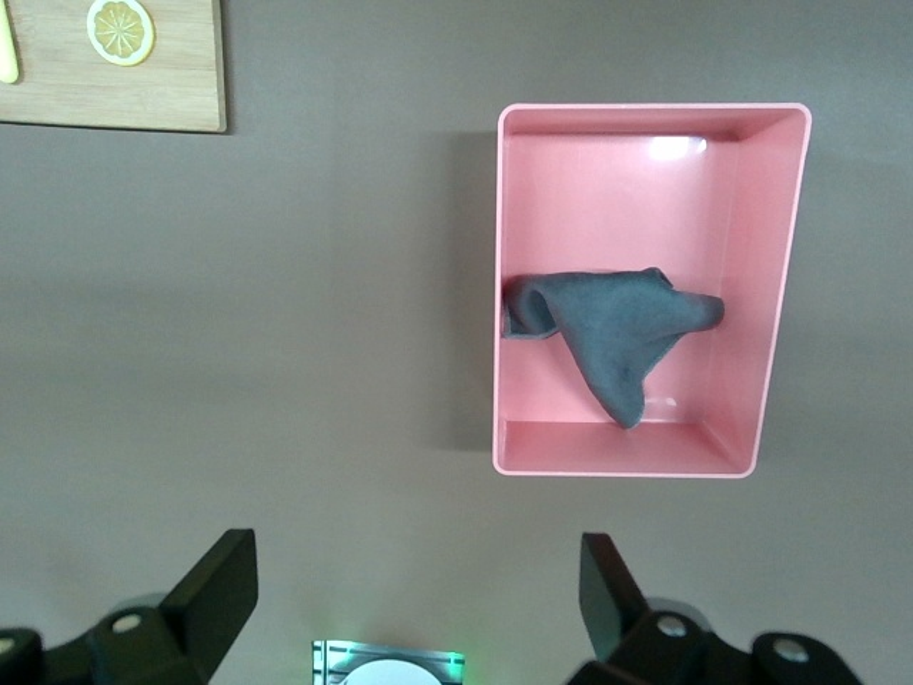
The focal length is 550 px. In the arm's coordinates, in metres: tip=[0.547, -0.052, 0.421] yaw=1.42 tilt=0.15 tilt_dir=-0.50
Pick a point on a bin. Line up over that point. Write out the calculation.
Bin: pixel (642, 445)
Going straight down, the gripper lands at: (465, 299)
Gap right in the image ≈ 0.178 m
Gap up in the image ≈ -0.141 m
Image right, in the arm's axes = (cos(yaw), sin(yaw)) = (cos(1.42), sin(1.42)) = (0.150, 0.989)
Image up, in the arm's axes = (-sin(yaw), cos(yaw)) = (-0.989, 0.150)
Move = gap right × image right + gap up × image up = 0.178 × (0.150, 0.989) + (-0.141) × (-0.989, 0.150) = (0.166, 0.155) m
Target = tip + move = (0.547, -0.052) + (0.166, 0.155) = (0.713, 0.103) m
Length of the move = √(0.166² + 0.155²) = 0.227 m
Lined up already (within 0.02 m)? 0.227 ≥ 0.02, so no
